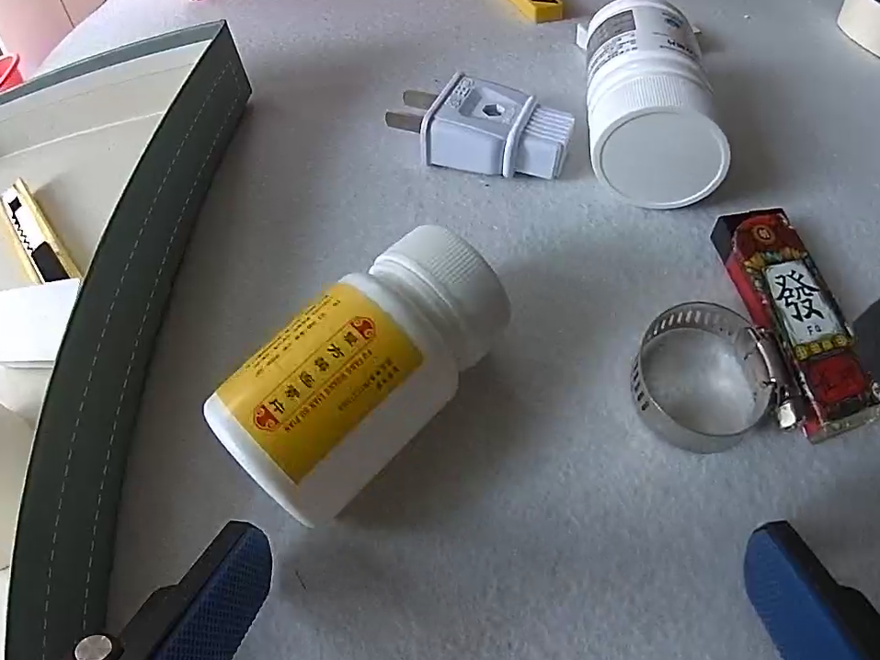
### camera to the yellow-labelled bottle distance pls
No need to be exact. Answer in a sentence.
The picture puts the yellow-labelled bottle at a depth of 10 cm.

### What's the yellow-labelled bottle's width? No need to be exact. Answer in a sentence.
The width across the yellow-labelled bottle works out to 3 cm.

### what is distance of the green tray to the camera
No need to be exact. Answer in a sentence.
The distance from the camera to the green tray comes out to 13 cm.

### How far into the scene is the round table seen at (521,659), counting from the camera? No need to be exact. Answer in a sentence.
In camera coordinates, the round table has a depth of 11 cm.

